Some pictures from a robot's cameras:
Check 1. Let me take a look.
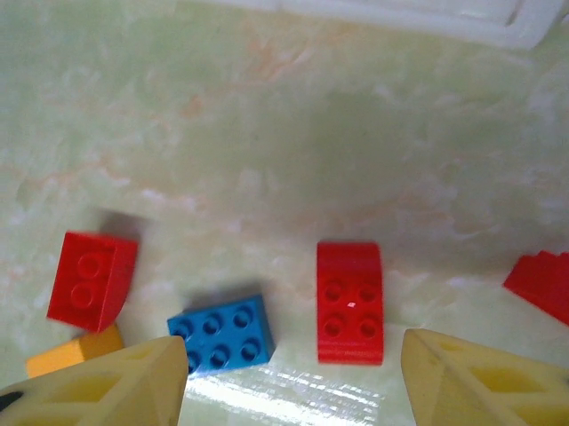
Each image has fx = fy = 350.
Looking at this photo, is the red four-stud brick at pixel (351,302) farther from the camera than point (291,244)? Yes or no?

No.

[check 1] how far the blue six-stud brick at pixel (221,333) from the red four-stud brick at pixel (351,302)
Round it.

7 centimeters.

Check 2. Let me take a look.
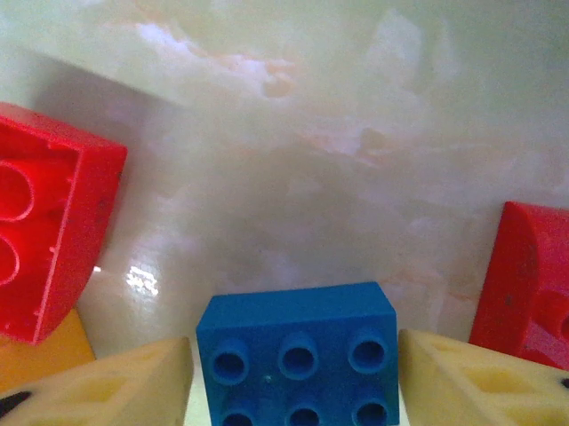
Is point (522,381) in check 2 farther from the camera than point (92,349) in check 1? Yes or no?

No.

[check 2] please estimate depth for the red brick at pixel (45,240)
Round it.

8 centimeters.

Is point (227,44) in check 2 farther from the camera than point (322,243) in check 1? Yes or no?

No.

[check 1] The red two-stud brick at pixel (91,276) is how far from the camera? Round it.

18 centimeters.

